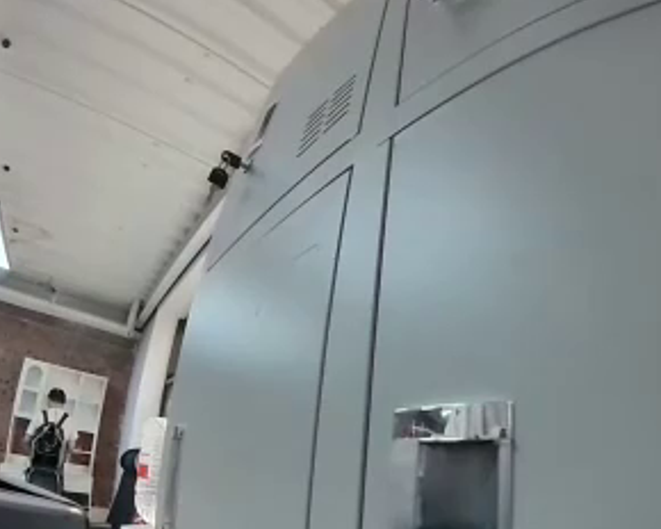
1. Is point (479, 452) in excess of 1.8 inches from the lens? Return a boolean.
True
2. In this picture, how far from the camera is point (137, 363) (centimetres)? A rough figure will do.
About 350 centimetres from the camera.
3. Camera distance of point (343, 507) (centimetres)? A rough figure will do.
Roughly 10 centimetres from the viewpoint.
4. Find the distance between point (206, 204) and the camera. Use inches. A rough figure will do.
Close to 99 inches.
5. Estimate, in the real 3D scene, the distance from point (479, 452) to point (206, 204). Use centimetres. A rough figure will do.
That's roughly 264 centimetres.
